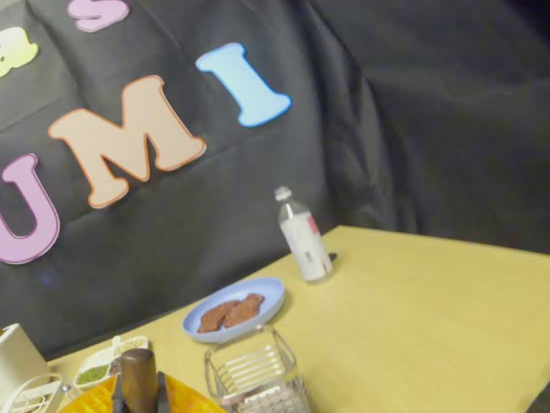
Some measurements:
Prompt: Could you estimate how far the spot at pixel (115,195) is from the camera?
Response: 80.8 cm

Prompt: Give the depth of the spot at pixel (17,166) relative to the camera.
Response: 71.5 cm

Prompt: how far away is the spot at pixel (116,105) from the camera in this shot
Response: 81.8 cm

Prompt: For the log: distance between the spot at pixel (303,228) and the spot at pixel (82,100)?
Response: 73.9 cm

